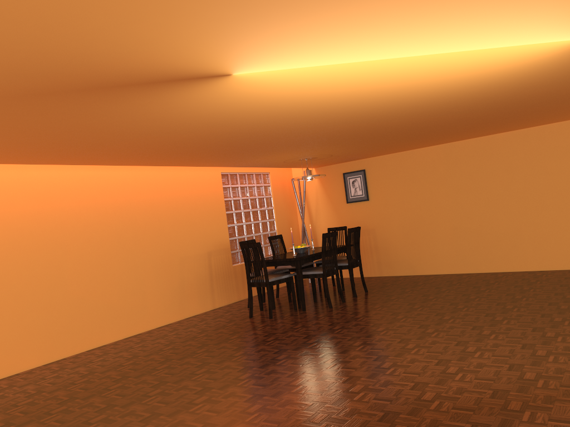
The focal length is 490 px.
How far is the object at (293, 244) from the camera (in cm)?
563.6
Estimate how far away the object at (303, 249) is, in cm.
589.5
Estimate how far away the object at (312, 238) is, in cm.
612.7
